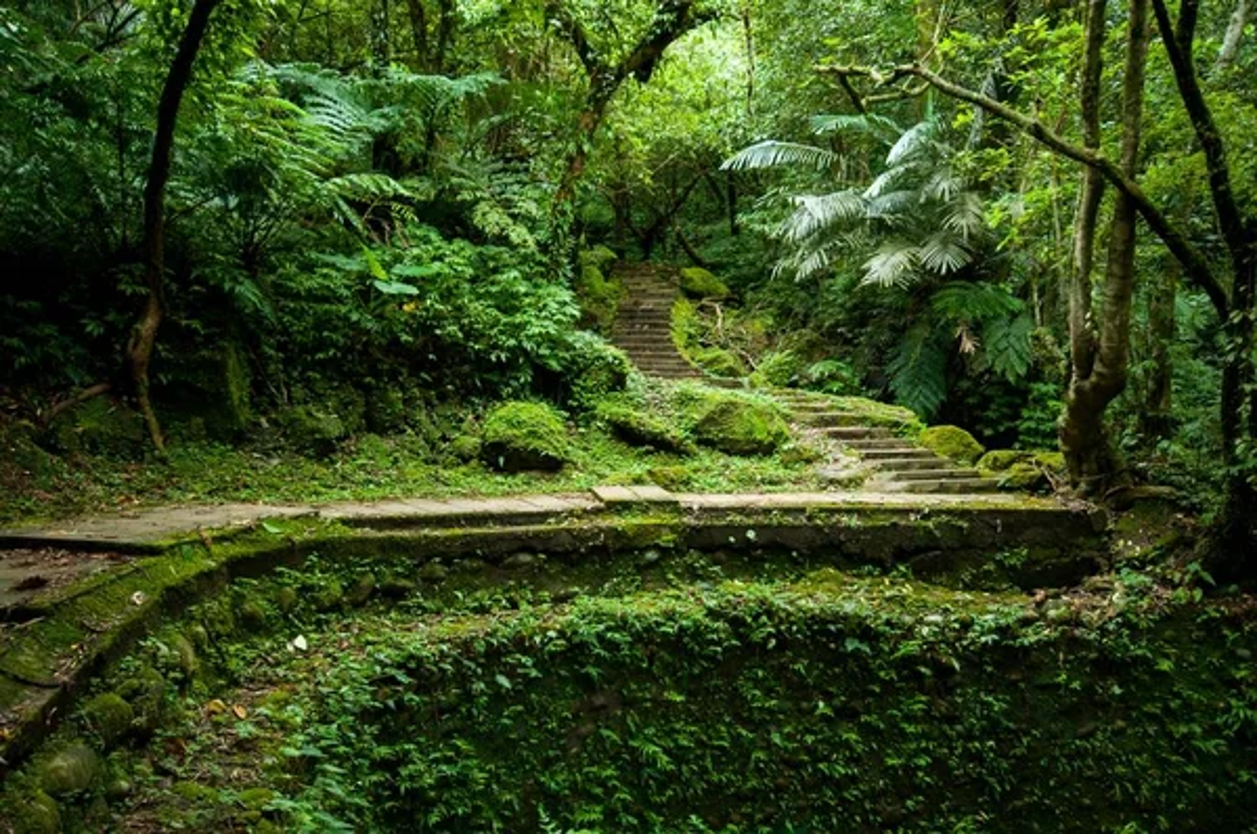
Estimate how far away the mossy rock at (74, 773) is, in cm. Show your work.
Edge pixels: (40, 772), (100, 772)
Real size ≈ 18.1 cm
Size in the image = 100 − 40 = 60 px
Focal length ≈ 740 px
Depth = focal length × real size ÷ size in the image = 740 × 18.1 ÷ 60 = 223.2 cm
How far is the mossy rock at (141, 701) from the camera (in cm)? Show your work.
Edge pixels: (144, 665), (144, 737)
Real size ≈ 25.8 cm
Size in the image = 737 − 665 = 72 px
Depth = focal length × real size ÷ size in the image = 740 × 25.8 ÷ 72 = 265.2 cm
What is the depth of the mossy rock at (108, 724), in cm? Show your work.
Edge pixels: (95, 696), (125, 737)
Real size ≈ 17.0 cm
Size in the image = √((125 − 95)² + (737 − 696)²) = 51 px
Depth = focal length × real size ÷ size in the image = 740 × 17.0 ÷ 51 = 246.7 cm
